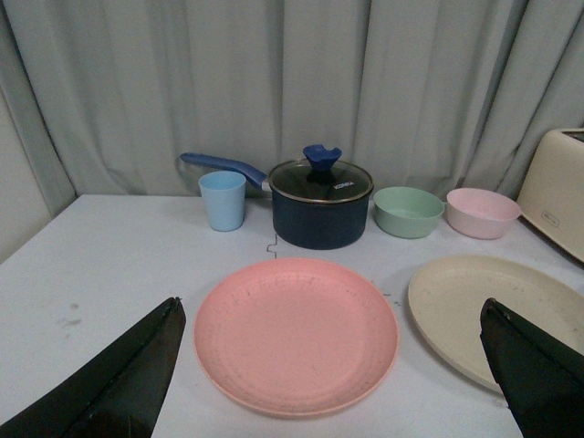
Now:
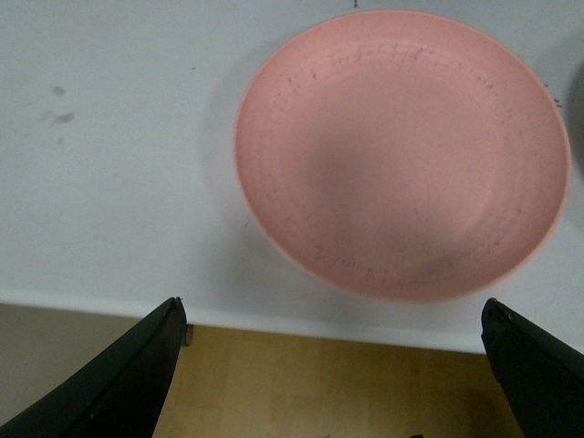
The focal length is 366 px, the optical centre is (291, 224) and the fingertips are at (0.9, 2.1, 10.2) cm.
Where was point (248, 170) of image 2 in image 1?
[202, 347]
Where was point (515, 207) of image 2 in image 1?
[376, 360]
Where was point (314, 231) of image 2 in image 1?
[244, 383]
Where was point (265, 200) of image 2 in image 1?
[212, 364]
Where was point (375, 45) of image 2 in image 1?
[286, 276]
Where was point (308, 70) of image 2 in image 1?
[245, 290]
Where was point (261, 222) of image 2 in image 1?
[211, 376]
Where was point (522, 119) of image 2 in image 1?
[374, 311]
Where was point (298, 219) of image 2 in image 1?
[234, 376]
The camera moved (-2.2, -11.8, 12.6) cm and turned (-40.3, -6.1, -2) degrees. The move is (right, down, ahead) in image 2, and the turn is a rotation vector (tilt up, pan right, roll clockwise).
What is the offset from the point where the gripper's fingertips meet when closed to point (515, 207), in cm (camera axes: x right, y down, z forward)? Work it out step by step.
In image 1: (376, 360)
Lens distortion: small
With the camera's turn undone = (376, 360) rotated by (40.3, 6.1, 2) degrees = (419, 95)
Parallax in y = 95 - 207 = -112 px
Pixels from centre = 95 - 224 = -129 px
Depth = (focal length × move down - pixels from centre × move ahead) / parallax = (366 × (-11.8) - (-129) × 12.6) / (-112) = (-4318.8 - (-1625.4)) / (-112) = -2693.4 / (-112) = 24.0 cm
Right of the camera = (x - centre x) × depth / focal length = (515 - 291) × 24.0 / 366 = 14.7 cm
Down from the camera = (y - centre y) × depth / focal length = (207 - 224) × 24.0 / 366 = -1.1 cm
From the fingertips = (right, down, depth) - fingertips = (14.7, -1.1, 24.0) - (0.9, 2.1, 10.2) = (13.8, -3.2, 13.8) cm
Is that point where the fingertips would close? no
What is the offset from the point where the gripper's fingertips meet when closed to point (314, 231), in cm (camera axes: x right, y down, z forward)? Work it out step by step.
In image 1: (244, 383)
Lens distortion: small
With the camera's turn undone = (244, 383) rotated by (40.3, 6.1, 2) degrees = (285, 112)
Parallax in y = 112 - 231 = -119 px
Pixels from centre = 112 - 224 = -112 px
Depth = (focal length × move down - pixels from centre × move ahead) / parallax = (366 × (-11.8) - (-112) × 12.6) / (-119) = (-4318.8 - (-1411.2)) / (-119) = -2907.6 / (-119) = 24.4 cm
Right of the camera = (x - centre x) × depth / focal length = (314 - 291) × 24.4 / 366 = 1.5 cm
Down from the camera = (y - centre y) × depth / focal length = (231 - 224) × 24.4 / 366 = 0.5 cm
From the fingertips = (right, down, depth) - fingertips = (1.5, 0.5, 24.4) - (0.9, 2.1, 10.2) = (0.6, -1.6, 14.2) cm
Is that point where the fingertips would close? no
